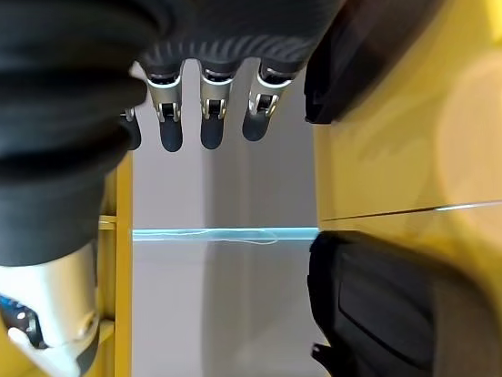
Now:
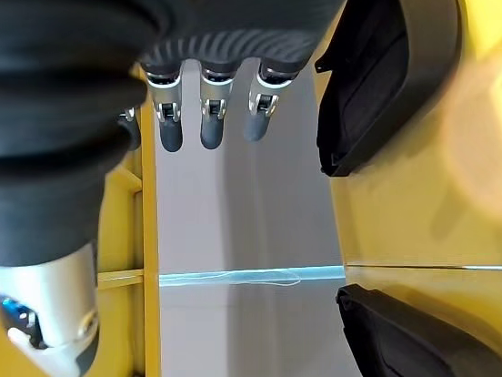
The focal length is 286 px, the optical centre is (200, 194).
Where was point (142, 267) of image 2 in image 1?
[114, 214]
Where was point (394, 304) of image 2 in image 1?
[360, 248]
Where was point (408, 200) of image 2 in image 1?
[389, 142]
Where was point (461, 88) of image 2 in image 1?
[460, 3]
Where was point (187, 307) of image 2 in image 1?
[165, 261]
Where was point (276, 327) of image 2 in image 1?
[250, 283]
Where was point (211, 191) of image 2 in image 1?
[195, 147]
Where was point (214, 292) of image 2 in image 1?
[192, 248]
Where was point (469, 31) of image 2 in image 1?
out of view
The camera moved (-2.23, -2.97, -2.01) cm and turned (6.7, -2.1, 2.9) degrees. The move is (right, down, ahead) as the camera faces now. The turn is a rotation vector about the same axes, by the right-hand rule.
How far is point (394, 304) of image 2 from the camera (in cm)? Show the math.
Same point in image 1: (360, 248)
Lens distortion: small
Corrected for the turn = (360, 248) rotated by (-6.7, 2.1, -2.9) degrees = (382, 276)
Shift in y = 276 - 304 = -28 px
Pixels from centre = 276 - 194 = 82 px
Depth = (focal length * move down - pixels from centre * move ahead) / shift = (286 * (-2.97) - 82 * (-2.01)) / (-28) = (-849.42 - (-164.82)) / (-28) = -684.6 / (-28) = 24.4 cm
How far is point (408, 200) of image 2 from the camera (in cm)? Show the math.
Same point in image 1: (389, 142)
Lens distortion: small
Corrected for the turn = (389, 142) rotated by (-6.7, 2.1, -2.9) degrees = (399, 165)
Shift in y = 165 - 200 = -35 px
Pixels from centre = 165 - 194 = -29 px
Depth = (focal length * move down - pixels from centre * move ahead) / shift = (286 * (-2.97) - (-29) * (-2.01)) / (-35) = (-849.42 - 58.29) / (-35) = -907.71 / (-35) = 25.9 cm
